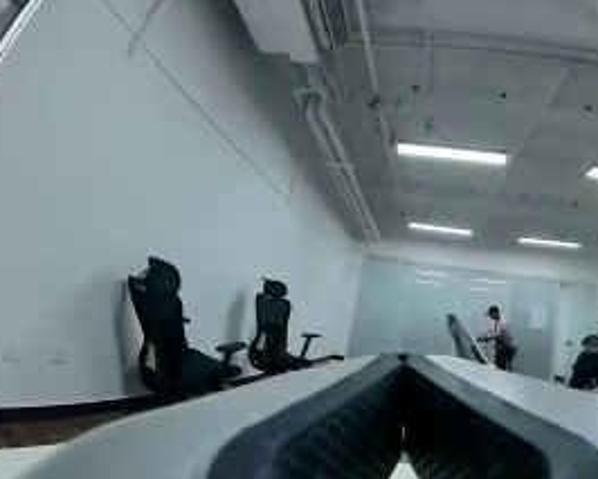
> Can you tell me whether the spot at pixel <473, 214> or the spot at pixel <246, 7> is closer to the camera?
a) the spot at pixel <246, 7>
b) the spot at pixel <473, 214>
a) the spot at pixel <246, 7>
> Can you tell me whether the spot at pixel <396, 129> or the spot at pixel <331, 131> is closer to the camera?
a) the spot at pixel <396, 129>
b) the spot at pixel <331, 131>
b) the spot at pixel <331, 131>
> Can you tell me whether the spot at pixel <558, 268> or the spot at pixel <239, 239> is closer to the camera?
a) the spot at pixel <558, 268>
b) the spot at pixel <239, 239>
b) the spot at pixel <239, 239>
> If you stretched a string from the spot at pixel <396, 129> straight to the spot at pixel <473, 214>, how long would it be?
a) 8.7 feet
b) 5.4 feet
a) 8.7 feet
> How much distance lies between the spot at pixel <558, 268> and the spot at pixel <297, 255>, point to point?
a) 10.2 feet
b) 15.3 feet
b) 15.3 feet
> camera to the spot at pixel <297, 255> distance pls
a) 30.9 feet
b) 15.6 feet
b) 15.6 feet
